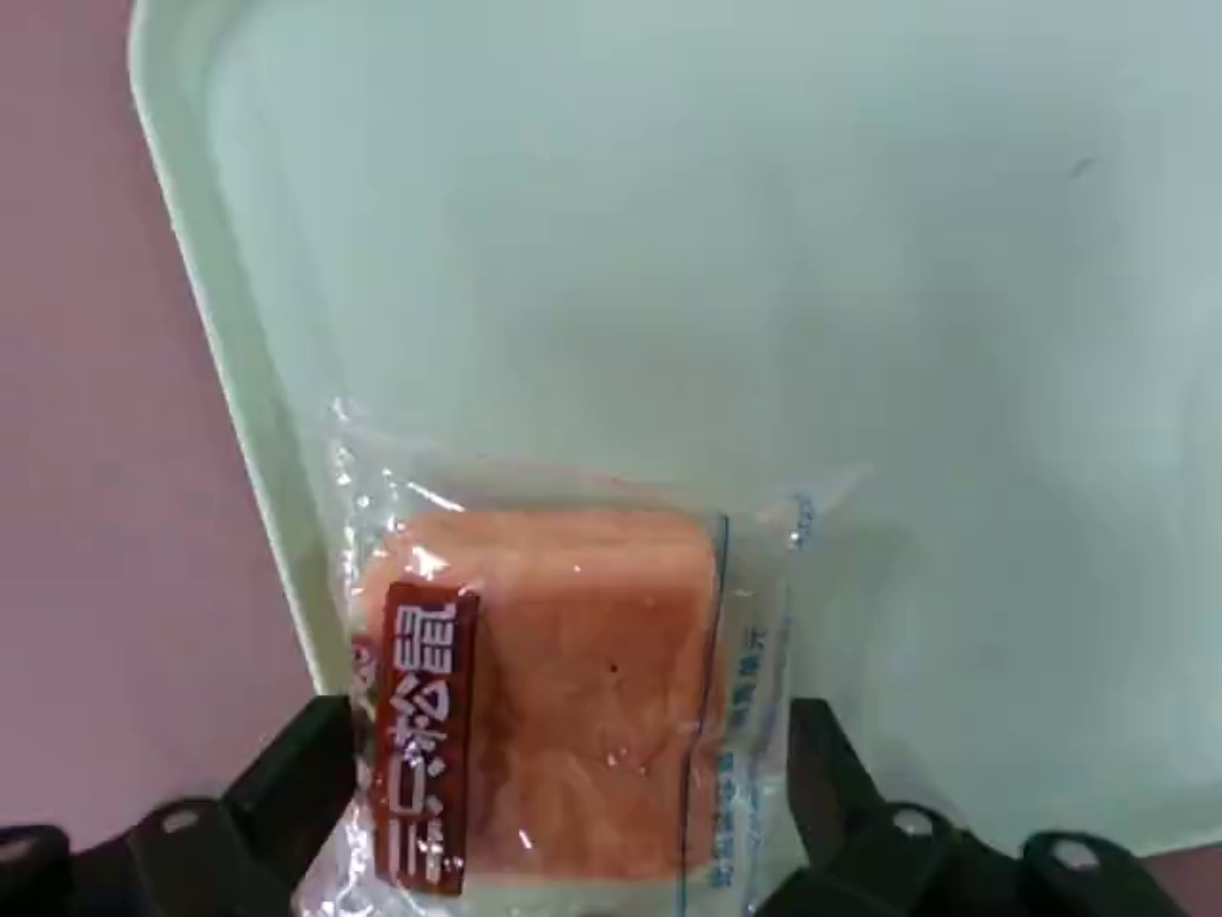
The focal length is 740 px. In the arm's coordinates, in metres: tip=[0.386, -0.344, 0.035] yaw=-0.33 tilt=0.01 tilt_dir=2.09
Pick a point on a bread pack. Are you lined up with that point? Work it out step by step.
Bread pack: at (554, 707)
Where the gripper would land: (575, 709)
Error right in the picture ~ -0.003 m
Error up in the picture ~ 0.005 m
Picture right, in the arm's axes = (cos(yaw), sin(yaw)) = (cos(-0.33), sin(-0.33)) = (0.946, -0.324)
Picture up, in the arm's axes = (-sin(yaw), cos(yaw)) = (0.324, 0.946)
Move = error right * picture right + error up * picture up = -0.003 * (0.946, -0.324) + 0.005 * (0.324, 0.946) = (-0.001, 0.006) m
Goal = tip + move = (0.386, -0.344) + (-0.001, 0.006) = (0.385, -0.338) m
Distance to move = sqrt((-0.001)**2 + 0.006**2) = 0.006 m
Lined up (within 0.02 m)? 0.006 < 0.02, so yes
